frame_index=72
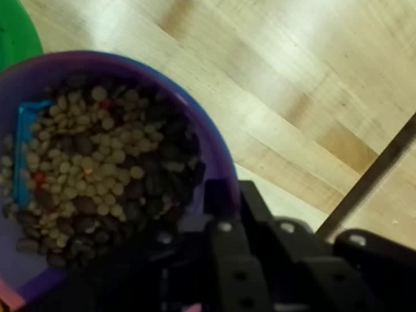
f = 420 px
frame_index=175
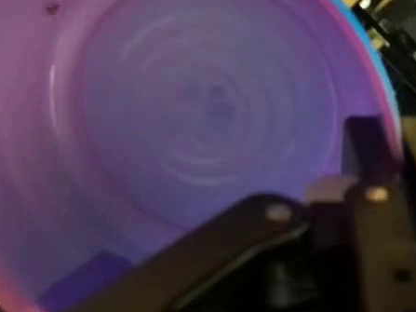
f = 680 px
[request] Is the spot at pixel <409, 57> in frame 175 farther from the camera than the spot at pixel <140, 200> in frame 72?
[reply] Yep.
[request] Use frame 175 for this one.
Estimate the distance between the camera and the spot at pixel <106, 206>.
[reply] 206 millimeters.
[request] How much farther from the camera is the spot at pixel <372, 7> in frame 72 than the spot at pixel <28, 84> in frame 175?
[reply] 152 millimeters.
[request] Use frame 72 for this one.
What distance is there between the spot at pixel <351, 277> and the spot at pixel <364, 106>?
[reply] 320 millimeters.
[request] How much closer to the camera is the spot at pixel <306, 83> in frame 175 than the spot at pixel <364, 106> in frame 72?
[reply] 206 millimeters.
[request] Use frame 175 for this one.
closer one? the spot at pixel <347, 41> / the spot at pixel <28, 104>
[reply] The spot at pixel <347, 41>.
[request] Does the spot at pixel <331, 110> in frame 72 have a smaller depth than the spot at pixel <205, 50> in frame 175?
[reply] Nope.
